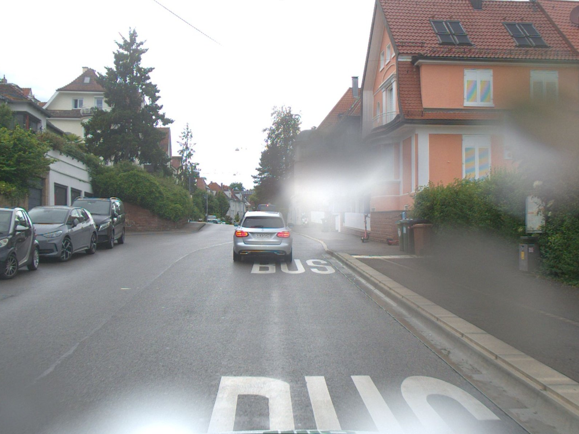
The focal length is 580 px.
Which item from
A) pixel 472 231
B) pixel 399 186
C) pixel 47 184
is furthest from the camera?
pixel 399 186

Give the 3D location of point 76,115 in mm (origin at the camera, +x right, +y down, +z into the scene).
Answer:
(-23525, -10720, 63963)

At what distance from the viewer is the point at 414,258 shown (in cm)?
1678

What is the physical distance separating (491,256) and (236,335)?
9790mm

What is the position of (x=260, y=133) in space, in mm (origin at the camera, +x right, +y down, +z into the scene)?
(-3463, -9577, 70091)

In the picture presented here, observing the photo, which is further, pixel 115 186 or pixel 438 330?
pixel 115 186

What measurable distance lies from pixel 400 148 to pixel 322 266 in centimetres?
1618

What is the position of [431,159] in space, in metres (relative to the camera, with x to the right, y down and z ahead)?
(6.87, -2.66, 28.36)

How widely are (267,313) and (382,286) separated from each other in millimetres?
3193

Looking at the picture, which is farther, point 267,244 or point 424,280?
point 267,244

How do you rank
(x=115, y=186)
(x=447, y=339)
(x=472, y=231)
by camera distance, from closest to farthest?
1. (x=447, y=339)
2. (x=472, y=231)
3. (x=115, y=186)

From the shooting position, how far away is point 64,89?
6370cm

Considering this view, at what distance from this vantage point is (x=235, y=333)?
747 cm

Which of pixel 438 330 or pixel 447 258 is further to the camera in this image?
pixel 447 258

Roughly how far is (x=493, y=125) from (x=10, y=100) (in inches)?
1101

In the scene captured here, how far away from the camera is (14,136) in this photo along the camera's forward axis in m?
25.9

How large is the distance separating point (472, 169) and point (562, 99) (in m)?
5.64

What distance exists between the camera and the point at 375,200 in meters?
32.2

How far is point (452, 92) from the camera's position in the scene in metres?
28.5

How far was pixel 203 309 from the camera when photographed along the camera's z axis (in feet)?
30.1

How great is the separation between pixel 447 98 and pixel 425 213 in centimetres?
1102

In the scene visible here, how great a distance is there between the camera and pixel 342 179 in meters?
44.4

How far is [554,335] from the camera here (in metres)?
6.56
